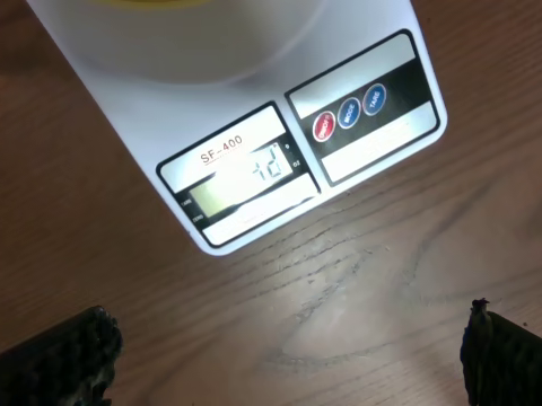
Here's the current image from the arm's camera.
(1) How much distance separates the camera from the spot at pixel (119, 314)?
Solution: Approx. 228 millimetres
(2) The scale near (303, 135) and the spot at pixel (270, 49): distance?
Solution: Approx. 44 millimetres
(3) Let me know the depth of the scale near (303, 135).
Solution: Approx. 185 millimetres
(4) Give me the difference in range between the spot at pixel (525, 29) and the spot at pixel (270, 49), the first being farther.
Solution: Approx. 26 millimetres
